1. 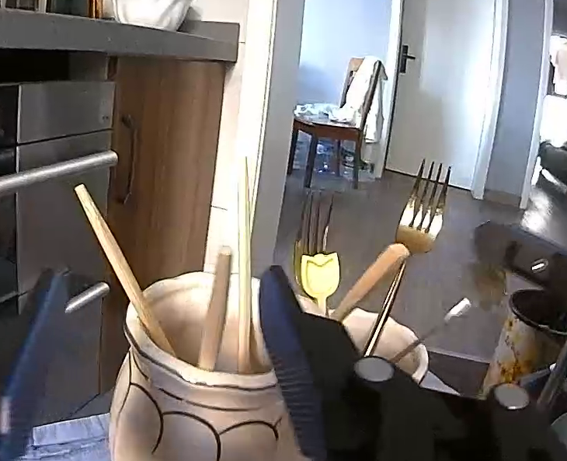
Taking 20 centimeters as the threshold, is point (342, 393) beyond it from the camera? no
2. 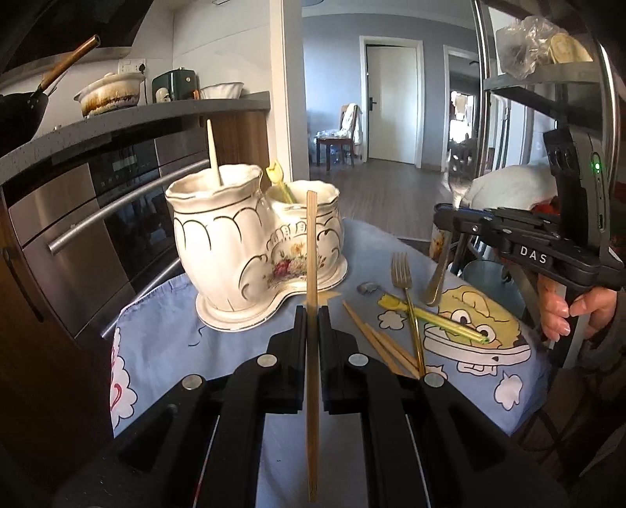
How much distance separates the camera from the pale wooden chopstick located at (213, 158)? approx. 21 centimeters
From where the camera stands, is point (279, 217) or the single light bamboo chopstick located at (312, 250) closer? the single light bamboo chopstick located at (312, 250)
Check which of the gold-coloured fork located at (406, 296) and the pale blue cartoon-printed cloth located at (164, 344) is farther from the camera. the gold-coloured fork
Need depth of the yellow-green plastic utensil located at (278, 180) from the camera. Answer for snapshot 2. approx. 26 centimeters
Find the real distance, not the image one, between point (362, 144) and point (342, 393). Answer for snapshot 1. approx. 329 centimeters
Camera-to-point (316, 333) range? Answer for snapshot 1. approx. 10 centimeters
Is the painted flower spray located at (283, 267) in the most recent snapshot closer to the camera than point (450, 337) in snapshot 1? yes
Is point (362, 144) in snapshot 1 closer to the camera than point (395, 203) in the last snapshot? no
